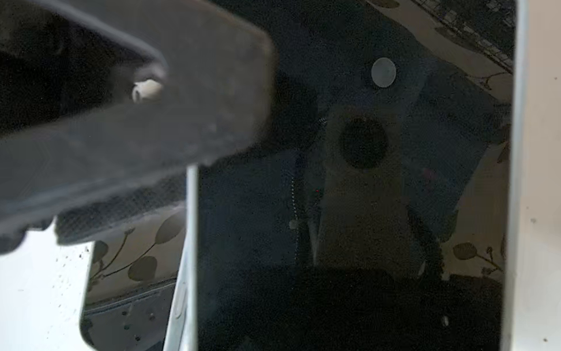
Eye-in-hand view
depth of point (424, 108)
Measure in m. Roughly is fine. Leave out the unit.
0.08
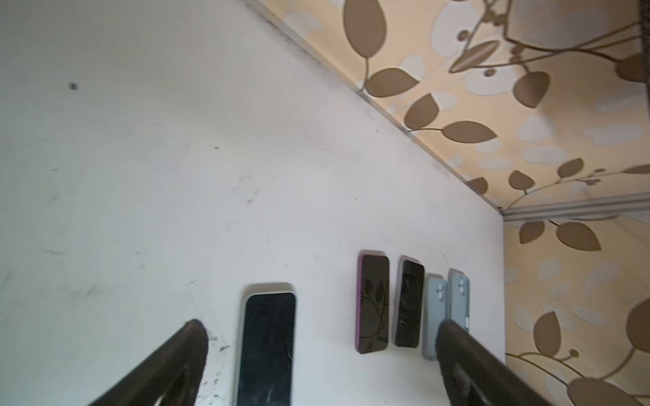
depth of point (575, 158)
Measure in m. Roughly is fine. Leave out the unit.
0.54
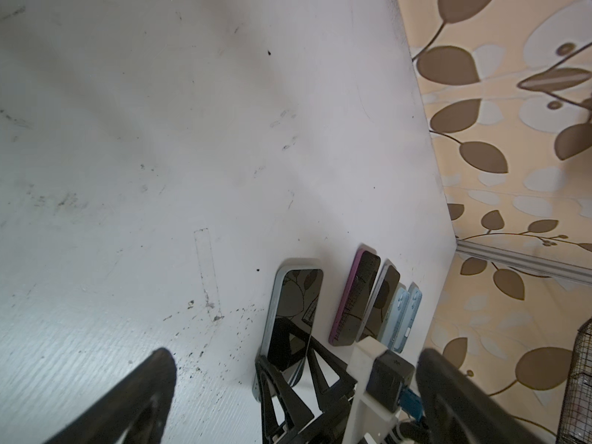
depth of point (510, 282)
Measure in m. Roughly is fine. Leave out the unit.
0.78
